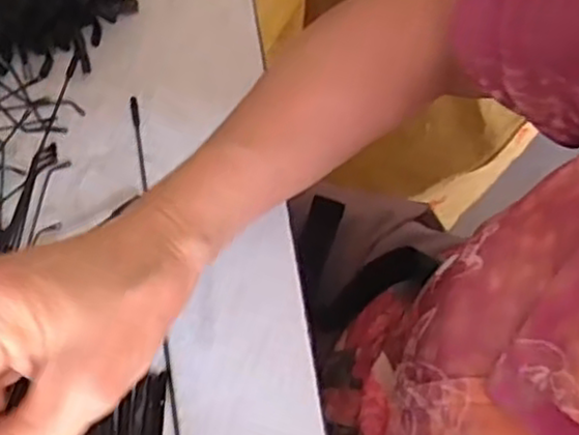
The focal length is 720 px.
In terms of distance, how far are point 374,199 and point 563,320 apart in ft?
1.094

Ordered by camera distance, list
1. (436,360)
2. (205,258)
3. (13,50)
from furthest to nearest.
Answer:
(13,50) → (436,360) → (205,258)

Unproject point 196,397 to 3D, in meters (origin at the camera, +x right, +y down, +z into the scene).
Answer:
(-0.042, 0.078, 0.328)

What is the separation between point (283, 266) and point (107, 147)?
0.108m

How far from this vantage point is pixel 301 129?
0.293m

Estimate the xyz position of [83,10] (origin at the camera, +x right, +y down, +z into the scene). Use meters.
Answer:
(-0.109, -0.109, 0.364)

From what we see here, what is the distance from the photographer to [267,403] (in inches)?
13.14

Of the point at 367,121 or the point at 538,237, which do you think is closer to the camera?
the point at 538,237

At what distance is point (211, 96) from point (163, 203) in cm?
13.5

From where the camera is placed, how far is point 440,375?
308 mm

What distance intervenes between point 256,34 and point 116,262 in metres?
0.198

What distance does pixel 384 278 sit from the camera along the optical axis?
51.2 cm

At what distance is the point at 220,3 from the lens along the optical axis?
40.0 cm

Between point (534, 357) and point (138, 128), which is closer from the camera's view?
point (534, 357)

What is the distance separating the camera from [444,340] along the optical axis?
0.312 metres

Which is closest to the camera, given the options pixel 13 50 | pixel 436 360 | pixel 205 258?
pixel 205 258

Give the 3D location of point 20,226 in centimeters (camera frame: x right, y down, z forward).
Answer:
(-12.9, 0.5, 33.9)

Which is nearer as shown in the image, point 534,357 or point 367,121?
point 534,357

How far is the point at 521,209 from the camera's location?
11.87 inches

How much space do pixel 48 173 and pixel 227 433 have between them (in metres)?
0.149

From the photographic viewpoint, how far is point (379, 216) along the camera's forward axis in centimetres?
57.4

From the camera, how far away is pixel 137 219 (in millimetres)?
252

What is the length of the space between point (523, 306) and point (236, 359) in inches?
5.03
